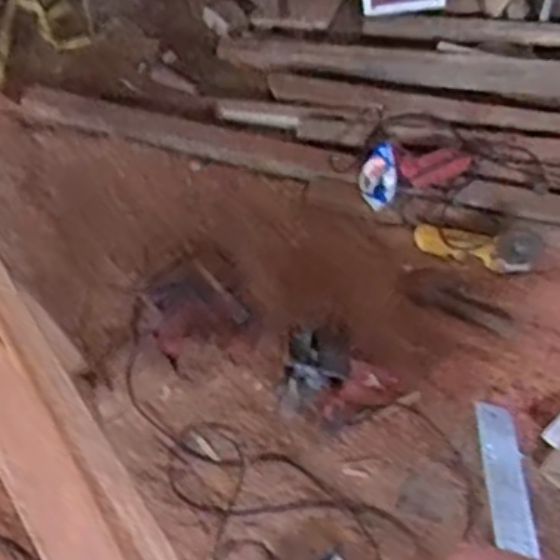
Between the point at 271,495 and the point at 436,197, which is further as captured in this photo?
the point at 436,197

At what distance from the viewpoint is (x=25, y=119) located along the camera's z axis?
241.7 centimetres

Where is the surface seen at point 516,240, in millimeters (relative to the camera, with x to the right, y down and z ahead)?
(521, -87, 1941)

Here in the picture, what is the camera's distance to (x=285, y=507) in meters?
1.725

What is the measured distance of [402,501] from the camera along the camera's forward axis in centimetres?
169.1

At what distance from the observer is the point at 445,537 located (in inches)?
63.39

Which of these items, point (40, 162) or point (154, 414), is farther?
point (40, 162)

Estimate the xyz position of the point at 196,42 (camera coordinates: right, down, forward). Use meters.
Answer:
(-0.231, -0.661, 2.514)

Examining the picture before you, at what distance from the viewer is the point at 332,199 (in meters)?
2.107

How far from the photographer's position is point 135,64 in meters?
2.575

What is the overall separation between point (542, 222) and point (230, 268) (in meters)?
0.713

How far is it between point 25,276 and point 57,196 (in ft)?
0.791

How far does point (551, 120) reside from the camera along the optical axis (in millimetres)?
2213

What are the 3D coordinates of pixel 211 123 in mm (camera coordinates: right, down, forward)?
(-173, -395, 2276)

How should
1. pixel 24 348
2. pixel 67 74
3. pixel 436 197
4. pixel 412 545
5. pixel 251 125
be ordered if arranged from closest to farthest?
1. pixel 24 348
2. pixel 412 545
3. pixel 436 197
4. pixel 251 125
5. pixel 67 74

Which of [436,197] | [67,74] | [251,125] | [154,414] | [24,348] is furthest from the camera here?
[67,74]

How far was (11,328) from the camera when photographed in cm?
108.3

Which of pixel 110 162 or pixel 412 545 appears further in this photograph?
pixel 110 162

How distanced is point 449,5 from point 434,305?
0.898m

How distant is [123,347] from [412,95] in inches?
38.72

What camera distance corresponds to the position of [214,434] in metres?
1.825

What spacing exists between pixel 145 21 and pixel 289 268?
0.937 m

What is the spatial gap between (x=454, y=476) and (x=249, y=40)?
1.364 m
